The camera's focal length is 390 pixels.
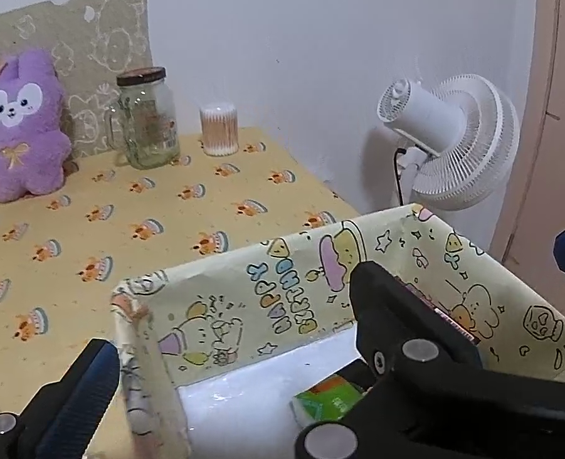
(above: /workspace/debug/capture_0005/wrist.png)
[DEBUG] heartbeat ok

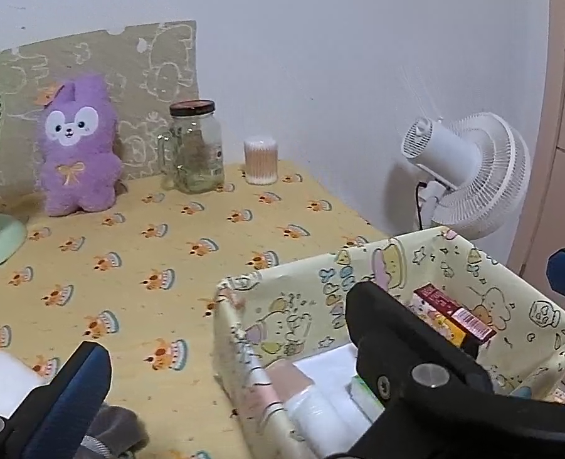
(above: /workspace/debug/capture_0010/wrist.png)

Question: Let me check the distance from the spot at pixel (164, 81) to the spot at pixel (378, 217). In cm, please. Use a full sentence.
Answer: As the crow flies, the spot at pixel (164, 81) to the spot at pixel (378, 217) is 59.5 centimetres.

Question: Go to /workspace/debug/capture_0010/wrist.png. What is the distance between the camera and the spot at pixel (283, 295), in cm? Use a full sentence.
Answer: Relative to the camera, the spot at pixel (283, 295) sits at a depth of 24.8 centimetres.

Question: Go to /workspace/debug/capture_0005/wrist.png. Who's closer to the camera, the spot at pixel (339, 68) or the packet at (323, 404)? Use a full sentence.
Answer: Measured from the camera, the closer of the spot at pixel (339, 68) and the packet at (323, 404) is the packet at (323, 404).

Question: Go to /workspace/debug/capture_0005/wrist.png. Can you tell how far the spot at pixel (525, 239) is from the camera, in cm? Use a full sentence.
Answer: The camera is separated from the spot at pixel (525, 239) by 109.6 centimetres.

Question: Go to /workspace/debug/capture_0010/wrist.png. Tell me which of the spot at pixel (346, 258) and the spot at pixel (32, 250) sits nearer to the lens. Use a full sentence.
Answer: Out of the spot at pixel (346, 258) and the spot at pixel (32, 250), closest to the camera is the spot at pixel (346, 258).

